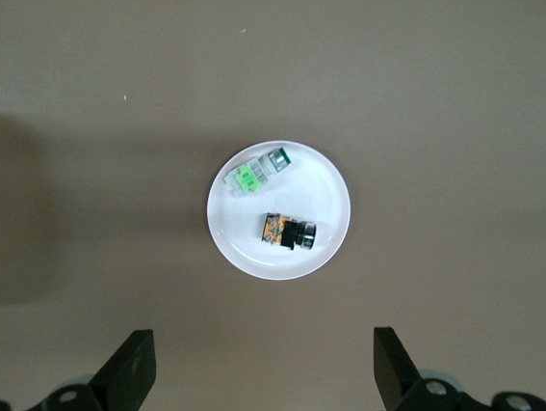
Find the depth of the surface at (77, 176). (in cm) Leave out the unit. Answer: 48.8
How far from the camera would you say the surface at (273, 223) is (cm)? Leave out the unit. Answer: 47.4
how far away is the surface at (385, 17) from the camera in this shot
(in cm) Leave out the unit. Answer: 44.3
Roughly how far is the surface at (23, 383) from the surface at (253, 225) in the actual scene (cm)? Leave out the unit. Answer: 41.3
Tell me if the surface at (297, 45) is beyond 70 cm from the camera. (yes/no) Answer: No.
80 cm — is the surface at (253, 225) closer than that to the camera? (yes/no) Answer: Yes.
